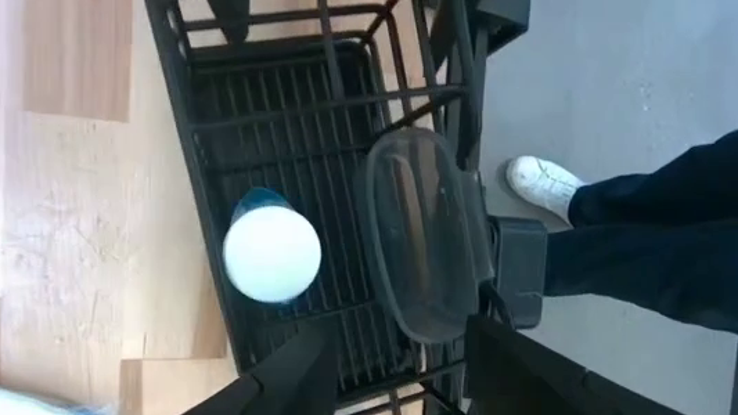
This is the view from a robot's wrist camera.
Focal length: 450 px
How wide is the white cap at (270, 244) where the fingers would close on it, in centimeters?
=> 2.2 centimeters, roughly.
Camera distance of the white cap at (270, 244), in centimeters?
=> Approximately 10.1 centimeters.
